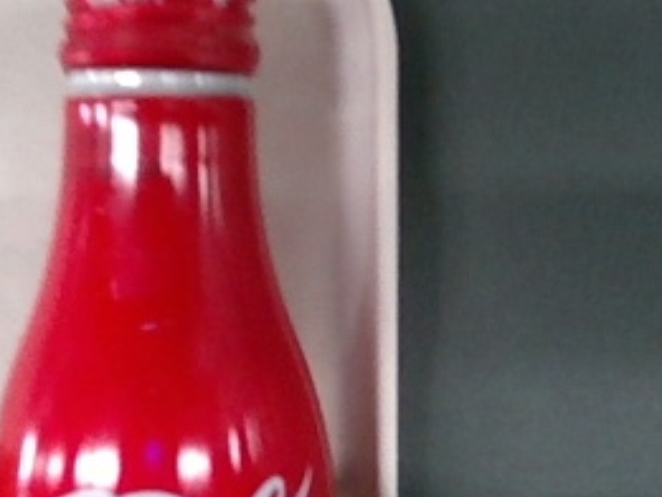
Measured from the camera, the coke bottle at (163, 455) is 12.8 cm away.
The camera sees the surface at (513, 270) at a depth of 17.9 cm.
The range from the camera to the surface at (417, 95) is 17.6 cm.
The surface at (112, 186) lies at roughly 13.4 cm from the camera.
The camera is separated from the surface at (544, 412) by 18.1 cm.
